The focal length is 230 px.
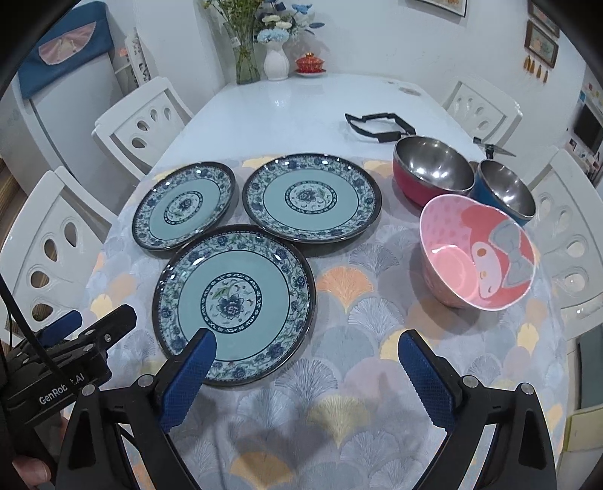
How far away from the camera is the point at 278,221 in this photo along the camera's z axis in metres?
0.267

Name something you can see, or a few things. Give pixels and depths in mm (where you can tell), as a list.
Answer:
- red steel-lined bowl (433, 170): 280 mm
- table (286, 98): 527 mm
- blue steel-lined bowl (503, 190)
- pink cartoon-printed bowl (477, 256): 230 mm

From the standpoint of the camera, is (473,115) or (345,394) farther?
(473,115)

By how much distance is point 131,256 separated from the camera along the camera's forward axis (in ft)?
0.885

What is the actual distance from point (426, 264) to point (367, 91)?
0.669 metres

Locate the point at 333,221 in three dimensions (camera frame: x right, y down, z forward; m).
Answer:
(0.036, -0.055, 0.270)

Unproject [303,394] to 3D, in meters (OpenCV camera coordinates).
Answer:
(0.001, 0.114, 0.187)

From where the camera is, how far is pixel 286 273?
0.241 metres

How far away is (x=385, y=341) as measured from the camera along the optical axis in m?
0.206

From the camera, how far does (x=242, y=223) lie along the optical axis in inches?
11.20

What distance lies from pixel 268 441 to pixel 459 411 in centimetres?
17.5

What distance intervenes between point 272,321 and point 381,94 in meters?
0.736

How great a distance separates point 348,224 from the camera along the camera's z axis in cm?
26.3

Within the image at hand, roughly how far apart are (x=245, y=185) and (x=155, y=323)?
20.0 cm

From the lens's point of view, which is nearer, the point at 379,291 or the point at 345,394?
the point at 345,394

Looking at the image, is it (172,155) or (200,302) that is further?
(172,155)

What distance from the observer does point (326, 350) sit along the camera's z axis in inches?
8.11

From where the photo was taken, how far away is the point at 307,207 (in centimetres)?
28.2
